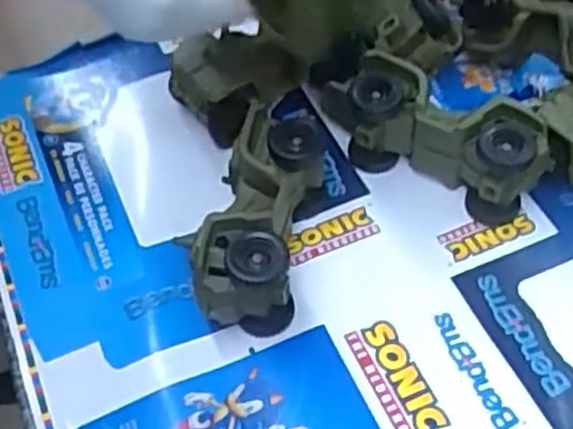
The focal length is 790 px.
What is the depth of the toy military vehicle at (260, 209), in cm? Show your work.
Endpoints: (275, 102), (227, 324)
Actual size ~ 17.7 cm
Apparent size = sqrt((275 - 227)**2 + (324 - 102)**2) = 227 px
Depth = focal length * actual size / apparent size = 790 * 17.7 / 227 = 61.6 cm
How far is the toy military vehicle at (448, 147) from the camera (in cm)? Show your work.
Endpoints: (314, 72), (543, 175)
Actual size ~ 21.1 cm
Apparent size = sqrt((543 - 314)**2 + (175 - 72)**2) = 251 px
Depth = focal length * actual size / apparent size = 790 * 21.1 / 251 = 66.4 cm
